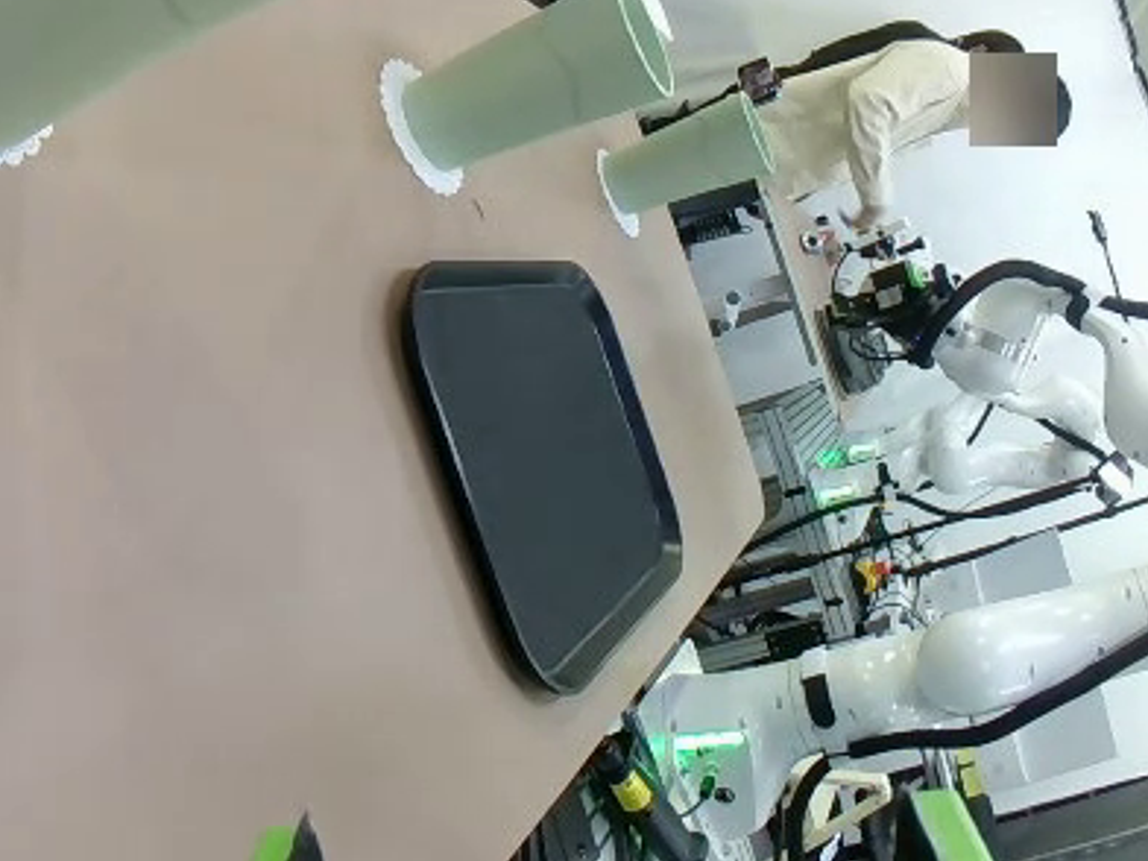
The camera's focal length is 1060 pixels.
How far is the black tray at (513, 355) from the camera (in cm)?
72.4
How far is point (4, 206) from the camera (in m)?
0.31
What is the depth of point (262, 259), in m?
0.47
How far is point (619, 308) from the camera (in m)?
1.00
